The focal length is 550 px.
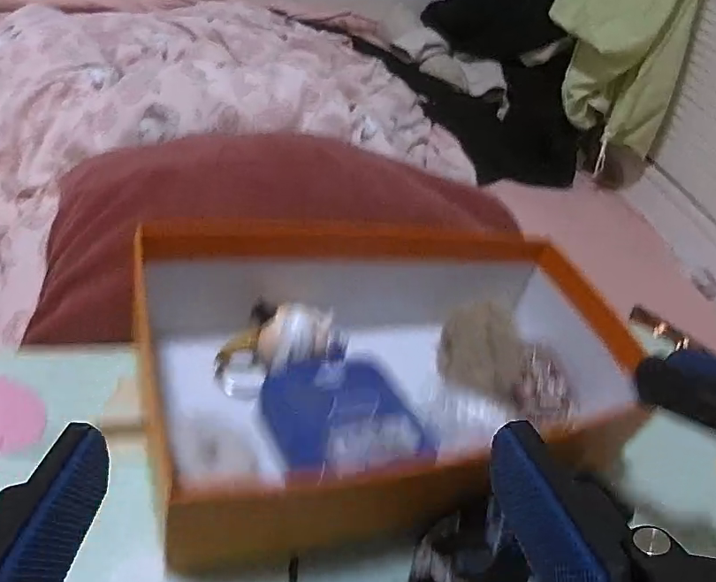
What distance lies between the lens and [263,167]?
1.032ft

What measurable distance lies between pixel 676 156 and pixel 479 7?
56.2 cm

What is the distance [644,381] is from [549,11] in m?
1.148

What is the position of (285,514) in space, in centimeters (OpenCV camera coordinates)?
(-2.1, 6.7, 15.2)

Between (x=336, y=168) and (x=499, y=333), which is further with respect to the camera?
(x=336, y=168)

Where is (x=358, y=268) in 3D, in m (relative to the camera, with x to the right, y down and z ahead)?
(0.000, -0.011, 0.268)

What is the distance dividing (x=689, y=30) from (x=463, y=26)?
547mm

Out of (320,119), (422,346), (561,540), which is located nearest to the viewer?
(561,540)

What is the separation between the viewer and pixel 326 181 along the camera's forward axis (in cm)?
32.1

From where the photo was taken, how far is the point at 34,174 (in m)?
0.487

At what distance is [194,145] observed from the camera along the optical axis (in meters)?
0.330

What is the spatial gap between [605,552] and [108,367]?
22.2 centimetres

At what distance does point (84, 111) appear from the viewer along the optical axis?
0.498 m

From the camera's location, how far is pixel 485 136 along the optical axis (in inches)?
39.60

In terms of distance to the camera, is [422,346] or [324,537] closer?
[324,537]

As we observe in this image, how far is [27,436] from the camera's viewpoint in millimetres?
190

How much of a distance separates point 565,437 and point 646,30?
3.162ft

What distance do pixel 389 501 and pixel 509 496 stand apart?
78mm

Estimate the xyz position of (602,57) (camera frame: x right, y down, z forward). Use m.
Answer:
(0.487, -0.446, 0.916)

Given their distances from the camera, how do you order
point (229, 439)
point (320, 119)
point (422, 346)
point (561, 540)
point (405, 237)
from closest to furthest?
point (561, 540)
point (229, 439)
point (405, 237)
point (422, 346)
point (320, 119)

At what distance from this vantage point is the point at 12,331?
0.345m

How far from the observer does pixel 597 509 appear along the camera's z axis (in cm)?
8.0

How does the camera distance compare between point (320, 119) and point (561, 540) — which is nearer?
point (561, 540)
